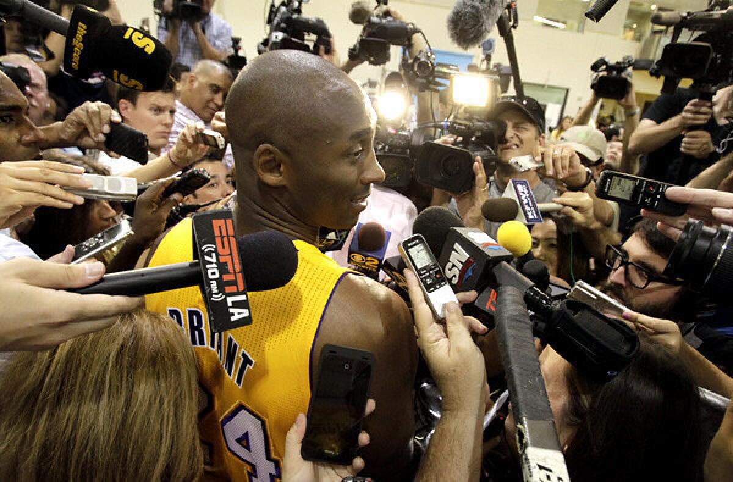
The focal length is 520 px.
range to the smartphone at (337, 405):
58.5 centimeters
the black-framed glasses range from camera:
100.6 centimeters
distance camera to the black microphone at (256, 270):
50.6 centimeters
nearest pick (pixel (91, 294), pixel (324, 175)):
pixel (91, 294)
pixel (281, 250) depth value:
51.8 centimeters
